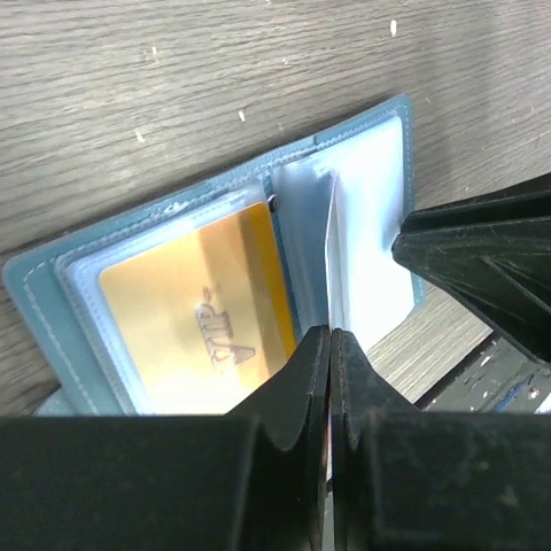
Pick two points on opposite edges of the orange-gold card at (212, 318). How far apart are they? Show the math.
True span ~ 5.8 cm
Endpoints: (129, 355), (284, 288)
Apparent span = sqrt((284 - 129)**2 + (355 - 288)**2) = 169 px
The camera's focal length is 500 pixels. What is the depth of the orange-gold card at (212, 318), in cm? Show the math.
Depth = focal length * true span / apparent span = 500 * 5.8 / 169 = 17.2 cm
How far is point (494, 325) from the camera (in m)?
0.20
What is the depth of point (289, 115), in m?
0.17
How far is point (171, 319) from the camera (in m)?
0.15
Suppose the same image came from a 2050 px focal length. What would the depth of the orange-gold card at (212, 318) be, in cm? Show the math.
Depth = focal length * true span / apparent span = 2050 * 5.8 / 169 = 70.4 cm
